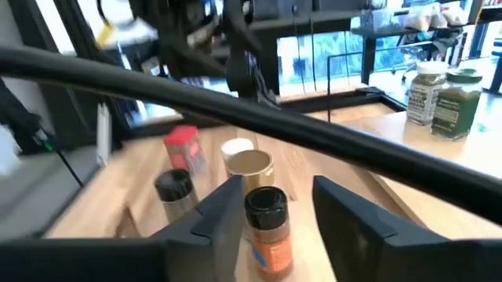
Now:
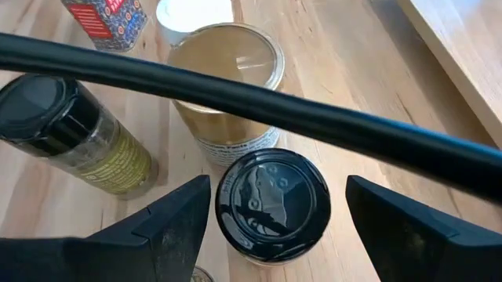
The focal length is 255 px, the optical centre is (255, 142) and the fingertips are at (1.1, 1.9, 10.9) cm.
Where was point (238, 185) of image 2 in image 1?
[252, 194]
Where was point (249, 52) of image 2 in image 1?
[258, 158]
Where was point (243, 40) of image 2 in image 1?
[256, 154]
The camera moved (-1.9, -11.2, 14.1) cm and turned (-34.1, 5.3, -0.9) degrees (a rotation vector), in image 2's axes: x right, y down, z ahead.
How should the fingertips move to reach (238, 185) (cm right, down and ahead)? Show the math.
In image 1: (252, 194)
Lens distortion: small
Corrected for the turn = (252, 194) rotated by (34.1, -5.3, 0.9) degrees = (227, 35)
Shift in y = 35 - 185 = -150 px
Pixels from centre = 35 - 142 = -107 px
Depth = (focal length * move down - pixels from centre * move ahead) / shift = (255 * (-11.2) - (-107) * 14.1) / (-150) = (-2856 - (-1508.7)) / (-150) = -1347.3 / (-150) = 9.0 cm
Right of the camera = (x - centre x) * depth / focal length = (238 - 255) * 9.0 / 255 = -0.6 cm
Down from the camera = (y - centre y) * depth / focal length = (185 - 142) * 9.0 / 255 = 1.5 cm
From the fingertips = (right, down, depth) - fingertips = (-0.6, 1.5, 9.0) - (1.1, 1.9, 10.9) = (-1.7, -0.4, -1.9) cm
Would closing now pinch that exact spot? yes
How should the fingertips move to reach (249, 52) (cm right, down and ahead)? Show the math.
In image 1: (258, 158)
Lens distortion: small
Corrected for the turn = (258, 158) rotated by (34.1, -5.3, 0.9) degrees = (233, -9)
Shift in y = -9 - 52 = -61 px
Pixels from centre = -9 - 142 = -151 px
Depth = (focal length * move down - pixels from centre * move ahead) / shift = (255 * (-11.2) - (-151) * 14.1) / (-61) = (-2856 - (-2129.1)) / (-61) = -726.9 / (-61) = 11.9 cm
Right of the camera = (x - centre x) * depth / focal length = (249 - 255) * 11.9 / 255 = -0.3 cm
Down from the camera = (y - centre y) * depth / focal length = (52 - 142) * 11.9 / 255 = -4.2 cm
From the fingertips = (right, down, depth) - fingertips = (-0.3, -4.2, 11.9) - (1.1, 1.9, 10.9) = (-1.4, -6.1, 1.0) cm
Would closing now pinch that exact spot? no
